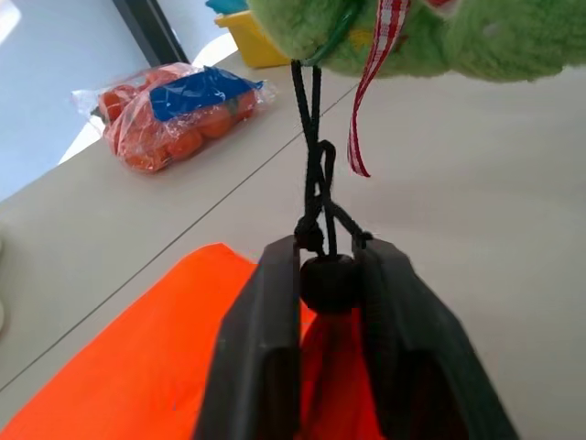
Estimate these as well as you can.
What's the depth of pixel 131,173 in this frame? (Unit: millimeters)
399 millimeters
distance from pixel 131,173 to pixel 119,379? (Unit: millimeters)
306 millimeters
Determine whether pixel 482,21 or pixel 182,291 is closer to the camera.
pixel 482,21
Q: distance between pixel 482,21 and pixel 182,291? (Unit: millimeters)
146 millimeters
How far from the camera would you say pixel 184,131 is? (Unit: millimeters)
350 millimeters
